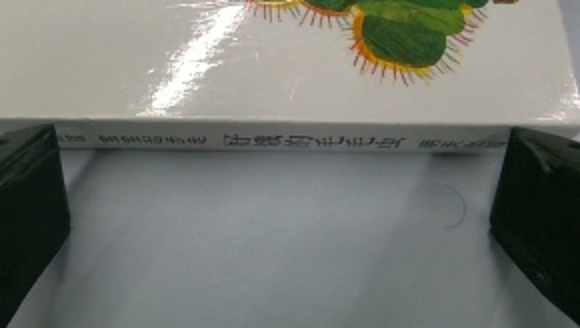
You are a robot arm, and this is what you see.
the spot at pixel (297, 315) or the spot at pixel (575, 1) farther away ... the spot at pixel (575, 1)
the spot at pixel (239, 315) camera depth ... 86 mm
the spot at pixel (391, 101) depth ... 89 mm
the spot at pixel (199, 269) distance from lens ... 89 mm
